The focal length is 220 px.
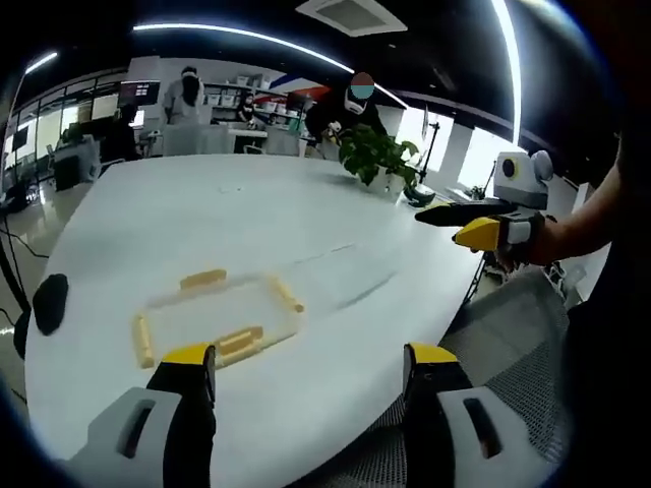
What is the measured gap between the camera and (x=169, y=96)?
1502 millimetres

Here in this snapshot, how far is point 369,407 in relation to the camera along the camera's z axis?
166mm

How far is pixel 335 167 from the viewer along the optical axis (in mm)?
1277

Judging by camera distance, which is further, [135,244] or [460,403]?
[135,244]

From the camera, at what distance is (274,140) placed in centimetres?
252.0

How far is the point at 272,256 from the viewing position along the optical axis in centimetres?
34.8

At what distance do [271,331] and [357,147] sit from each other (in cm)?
79.9

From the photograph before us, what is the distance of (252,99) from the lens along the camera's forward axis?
4128mm

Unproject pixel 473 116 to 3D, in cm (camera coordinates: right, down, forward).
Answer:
(431.1, -359.1, 393.8)

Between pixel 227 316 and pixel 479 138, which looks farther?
pixel 479 138

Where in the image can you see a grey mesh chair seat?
[529, 346]

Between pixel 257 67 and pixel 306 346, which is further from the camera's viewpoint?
pixel 257 67

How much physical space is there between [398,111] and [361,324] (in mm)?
6849

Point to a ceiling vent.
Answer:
(351, 12)

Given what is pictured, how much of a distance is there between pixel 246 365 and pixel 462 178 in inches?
245.54

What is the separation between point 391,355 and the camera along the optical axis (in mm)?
230

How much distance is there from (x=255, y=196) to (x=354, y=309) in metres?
0.413

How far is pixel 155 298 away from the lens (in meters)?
0.209

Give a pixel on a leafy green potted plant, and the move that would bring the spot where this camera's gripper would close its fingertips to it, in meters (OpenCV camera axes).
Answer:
(374, 158), offset (0.232, -0.404, 0.668)

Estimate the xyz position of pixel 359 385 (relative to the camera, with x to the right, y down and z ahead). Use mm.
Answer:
(44, 145, 187)
